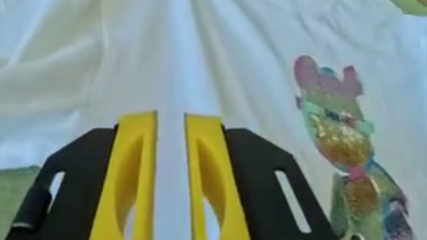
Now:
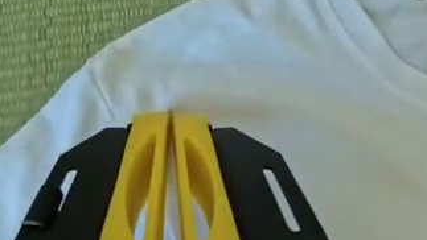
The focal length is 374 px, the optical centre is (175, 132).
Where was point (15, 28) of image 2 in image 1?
out of view
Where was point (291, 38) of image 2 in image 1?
out of view
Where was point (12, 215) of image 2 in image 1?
out of view
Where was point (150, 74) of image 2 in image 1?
out of view
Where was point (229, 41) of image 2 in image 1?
out of view
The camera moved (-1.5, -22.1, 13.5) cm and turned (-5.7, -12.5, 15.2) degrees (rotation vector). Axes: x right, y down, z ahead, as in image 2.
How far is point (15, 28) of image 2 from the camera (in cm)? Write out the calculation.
Match in image 1: out of view, so can't triangulate
Depth by eye ≈ 21.9 cm
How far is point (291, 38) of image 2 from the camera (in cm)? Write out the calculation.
Match in image 1: out of view, so can't triangulate
Depth by eye ≈ 22.9 cm
